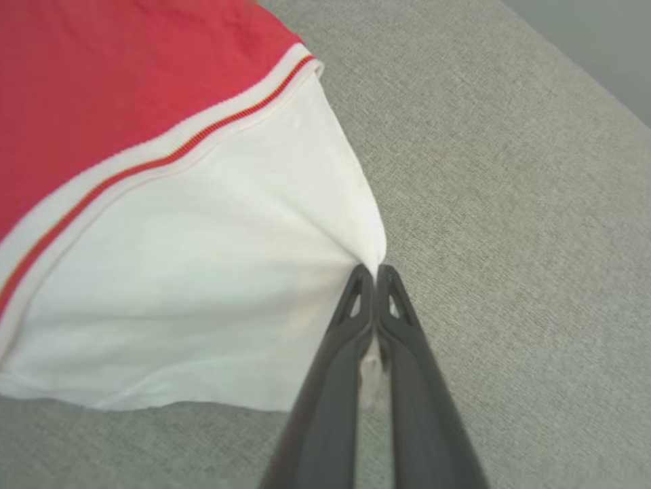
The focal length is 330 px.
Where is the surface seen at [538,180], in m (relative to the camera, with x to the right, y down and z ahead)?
(0.123, -0.037, 0.180)

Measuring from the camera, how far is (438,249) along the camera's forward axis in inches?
6.44

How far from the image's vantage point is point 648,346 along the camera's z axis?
17.1 centimetres

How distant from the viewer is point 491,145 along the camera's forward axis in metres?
0.18

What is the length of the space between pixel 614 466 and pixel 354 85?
0.815ft

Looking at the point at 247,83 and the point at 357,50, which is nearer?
the point at 247,83

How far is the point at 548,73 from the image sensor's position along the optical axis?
20.2 centimetres

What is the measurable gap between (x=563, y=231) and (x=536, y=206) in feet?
0.07

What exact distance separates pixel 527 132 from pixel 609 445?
0.593ft

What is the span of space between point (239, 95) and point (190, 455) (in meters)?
0.15

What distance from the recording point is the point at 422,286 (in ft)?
0.52

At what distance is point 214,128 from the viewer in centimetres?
14.4

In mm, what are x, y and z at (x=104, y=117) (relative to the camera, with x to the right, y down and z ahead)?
(-90, -52, 143)

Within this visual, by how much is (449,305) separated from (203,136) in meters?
0.14

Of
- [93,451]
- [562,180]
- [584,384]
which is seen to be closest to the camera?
[93,451]

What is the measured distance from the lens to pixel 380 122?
0.562 ft

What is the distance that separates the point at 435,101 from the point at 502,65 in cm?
6.0

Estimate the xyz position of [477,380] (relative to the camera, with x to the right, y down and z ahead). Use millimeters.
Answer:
(74, 67, 155)

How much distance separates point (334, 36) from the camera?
17.7 centimetres

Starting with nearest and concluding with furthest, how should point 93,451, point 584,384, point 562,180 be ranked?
point 93,451 < point 584,384 < point 562,180

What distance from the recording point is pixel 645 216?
188mm

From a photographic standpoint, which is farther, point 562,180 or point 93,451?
point 562,180
